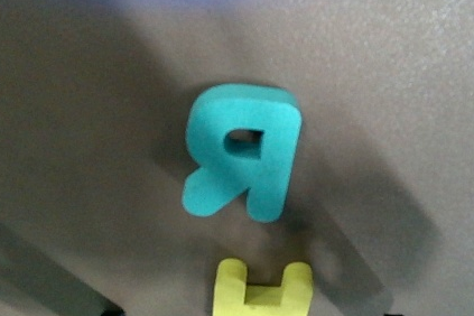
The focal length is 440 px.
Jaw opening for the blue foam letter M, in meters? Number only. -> 0.025
